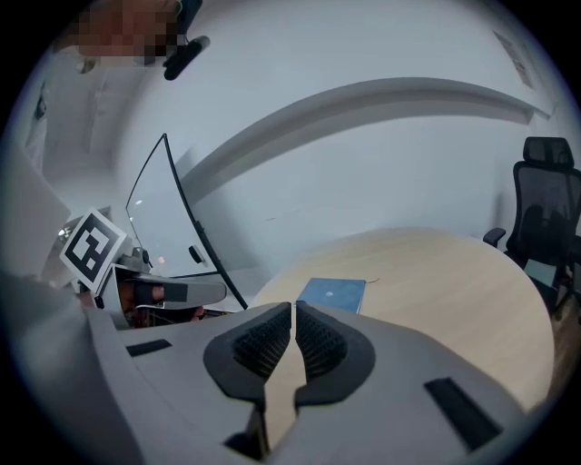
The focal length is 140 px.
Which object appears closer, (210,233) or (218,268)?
(218,268)

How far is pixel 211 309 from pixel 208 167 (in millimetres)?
1902

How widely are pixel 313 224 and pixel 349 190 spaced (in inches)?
11.72

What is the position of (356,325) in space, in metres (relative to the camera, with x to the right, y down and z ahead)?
(0.035, 0.050, 0.063)

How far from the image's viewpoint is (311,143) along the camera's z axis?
2.266 ft

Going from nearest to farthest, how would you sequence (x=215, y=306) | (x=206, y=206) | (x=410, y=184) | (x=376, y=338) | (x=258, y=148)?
1. (x=376, y=338)
2. (x=410, y=184)
3. (x=258, y=148)
4. (x=206, y=206)
5. (x=215, y=306)

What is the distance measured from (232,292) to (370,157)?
46.17 inches

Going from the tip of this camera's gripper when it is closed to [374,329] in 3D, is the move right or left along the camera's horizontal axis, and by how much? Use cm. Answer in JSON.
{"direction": "right", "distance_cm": 5.0}

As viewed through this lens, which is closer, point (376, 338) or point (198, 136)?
point (376, 338)

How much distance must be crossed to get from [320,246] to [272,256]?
1.299 feet

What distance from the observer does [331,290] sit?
0.47m

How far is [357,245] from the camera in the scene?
0.68m

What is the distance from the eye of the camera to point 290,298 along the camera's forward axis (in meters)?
0.51

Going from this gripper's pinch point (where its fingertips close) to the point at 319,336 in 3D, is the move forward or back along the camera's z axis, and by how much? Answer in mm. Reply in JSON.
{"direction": "back", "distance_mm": 36}

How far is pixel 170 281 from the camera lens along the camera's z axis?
0.363 ft

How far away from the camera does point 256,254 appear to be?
1077 millimetres

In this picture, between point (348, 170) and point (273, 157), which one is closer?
point (348, 170)

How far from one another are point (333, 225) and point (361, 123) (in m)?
0.61

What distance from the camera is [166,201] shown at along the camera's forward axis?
717 millimetres

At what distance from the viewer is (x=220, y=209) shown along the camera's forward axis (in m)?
1.02

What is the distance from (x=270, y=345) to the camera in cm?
7.4

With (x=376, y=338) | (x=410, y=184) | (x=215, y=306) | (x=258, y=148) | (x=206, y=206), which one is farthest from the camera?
(x=215, y=306)

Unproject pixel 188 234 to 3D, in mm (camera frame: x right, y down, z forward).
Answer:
(-659, 7, 752)

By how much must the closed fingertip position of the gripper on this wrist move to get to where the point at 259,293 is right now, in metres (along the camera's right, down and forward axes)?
(-0.148, 0.230, 0.499)

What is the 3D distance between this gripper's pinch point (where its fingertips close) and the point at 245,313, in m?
0.04

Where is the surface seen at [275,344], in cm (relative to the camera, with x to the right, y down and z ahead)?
(-1.1, 7.6, 7.9)

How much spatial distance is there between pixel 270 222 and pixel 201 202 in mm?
682
